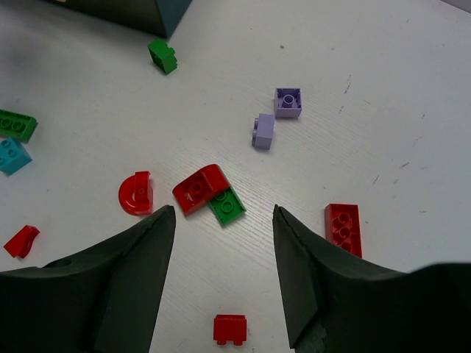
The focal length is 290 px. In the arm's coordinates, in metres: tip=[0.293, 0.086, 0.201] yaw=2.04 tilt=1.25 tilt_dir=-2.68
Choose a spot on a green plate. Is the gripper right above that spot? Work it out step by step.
Green plate: pixel (227, 205)
Where the gripper would land: (229, 254)
Gap right in the picture ≈ -0.003 m
Gap up in the picture ≈ 0.054 m
Picture right, in the arm's axes = (cos(yaw), sin(yaw)) = (cos(2.04), sin(2.04)) = (-0.452, 0.892)
Picture up, in the arm's axes = (-sin(yaw), cos(yaw)) = (-0.892, -0.452)
Move = gap right * picture right + gap up * picture up = -0.003 * (-0.452, 0.892) + 0.054 * (-0.892, -0.452) = (-0.047, -0.027) m
New position = tip + move = (0.293, 0.086) + (-0.047, -0.027) = (0.246, 0.059) m
Length of the move = sqrt((-0.047)^2 + (-0.027)^2) = 0.054 m
Lined up (within 0.02 m)? 0.054 >= 0.02, so no
